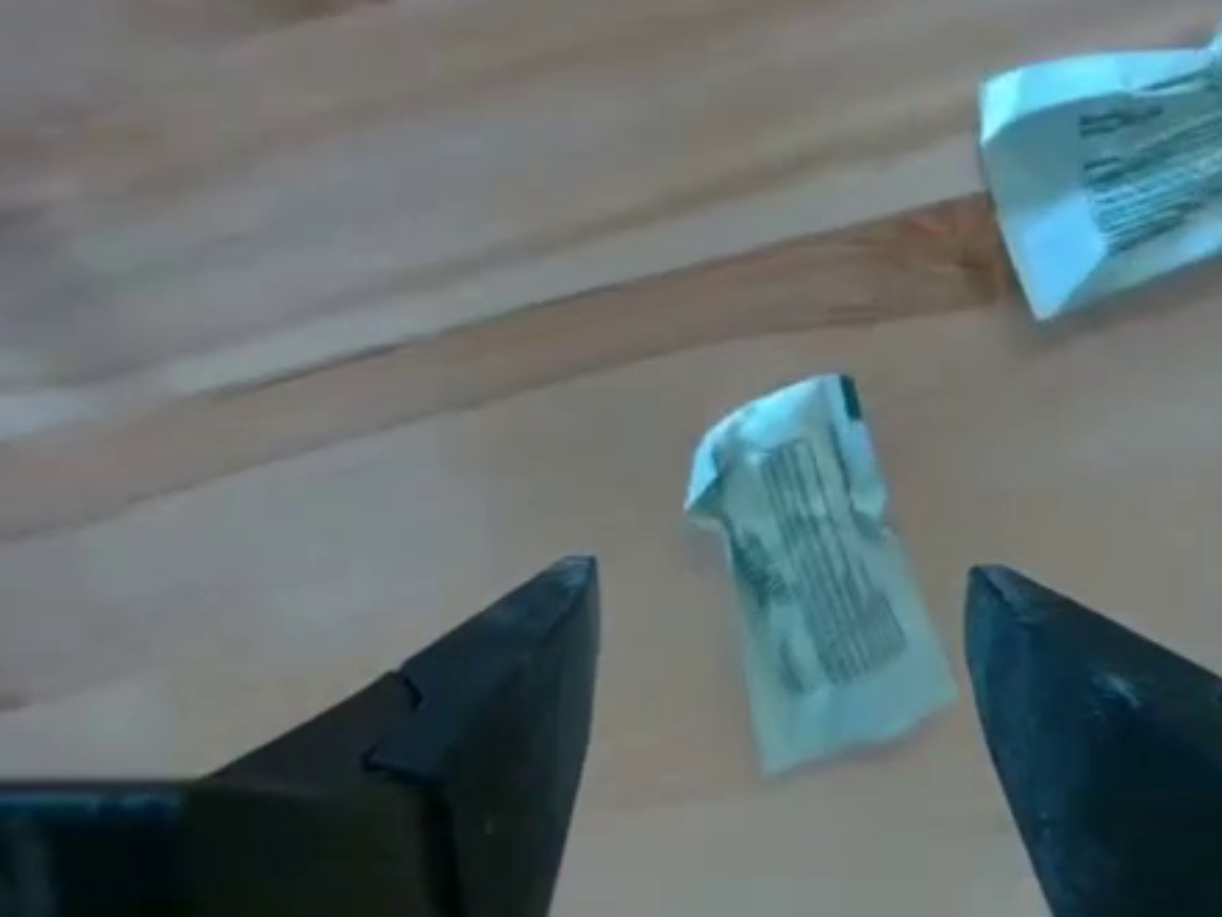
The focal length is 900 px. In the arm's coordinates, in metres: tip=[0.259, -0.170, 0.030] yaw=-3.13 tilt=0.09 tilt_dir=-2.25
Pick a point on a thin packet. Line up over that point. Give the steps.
Thin packet: at (845, 657)
Where the gripper would land: (768, 525)
Gap right in the picture ~ 0.013 m
Gap up in the picture ~ -0.024 m
Picture right, in the arm's axes = (cos(yaw), sin(yaw)) = (cos(-3.13), sin(-3.13)) = (-1.000, -0.012)
Picture up, in the arm's axes = (-sin(yaw), cos(yaw)) = (0.012, -1.000)
Move = gap right * picture right + gap up * picture up = 0.013 * (-1.000, -0.012) + (-0.024) * (0.012, -1.000) = (-0.013, 0.024) m
New position = tip + move = (0.259, -0.170) + (-0.013, 0.024) = (0.246, -0.146) m
Distance to move = sqrt((-0.013)**2 + 0.024**2) = 0.027 m
Already lined up (within 0.02 m)? 0.027 >= 0.02, so no
